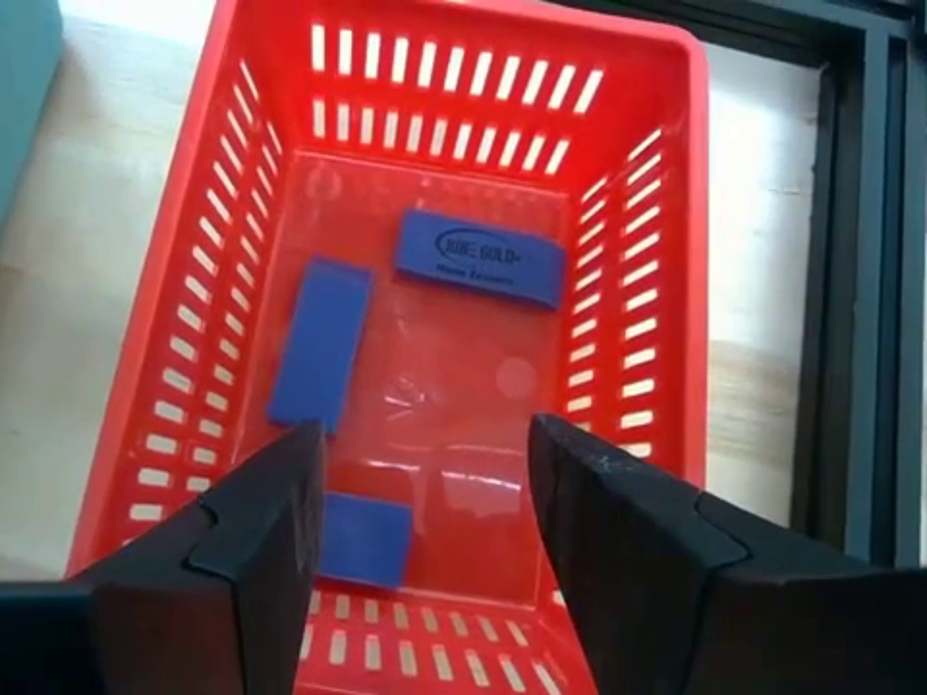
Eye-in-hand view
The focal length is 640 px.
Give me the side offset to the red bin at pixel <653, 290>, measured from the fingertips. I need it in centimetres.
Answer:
5.4 right
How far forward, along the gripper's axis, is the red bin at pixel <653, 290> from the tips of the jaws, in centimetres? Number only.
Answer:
4.7
